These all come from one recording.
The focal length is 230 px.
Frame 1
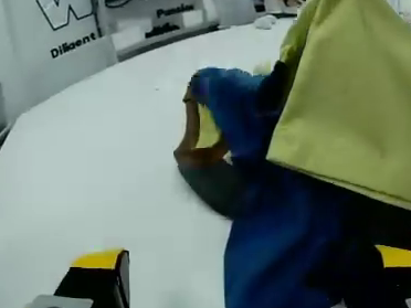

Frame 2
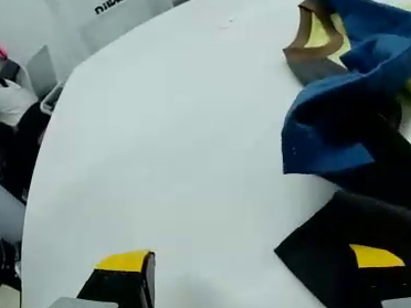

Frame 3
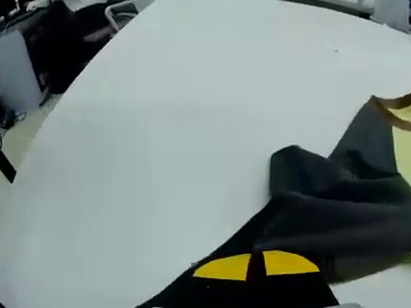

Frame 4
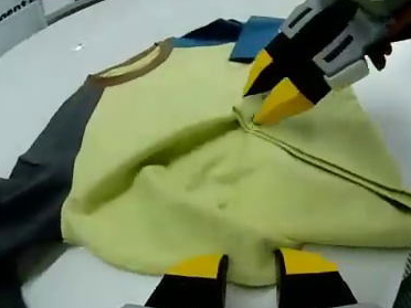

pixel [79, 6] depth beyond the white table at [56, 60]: 133.5 cm
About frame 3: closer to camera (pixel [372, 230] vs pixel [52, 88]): pixel [372, 230]
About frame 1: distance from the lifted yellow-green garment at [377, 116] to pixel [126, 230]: 21.1 cm
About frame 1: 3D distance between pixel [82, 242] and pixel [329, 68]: 24.7 cm
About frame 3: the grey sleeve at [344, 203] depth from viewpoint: 13.9 cm
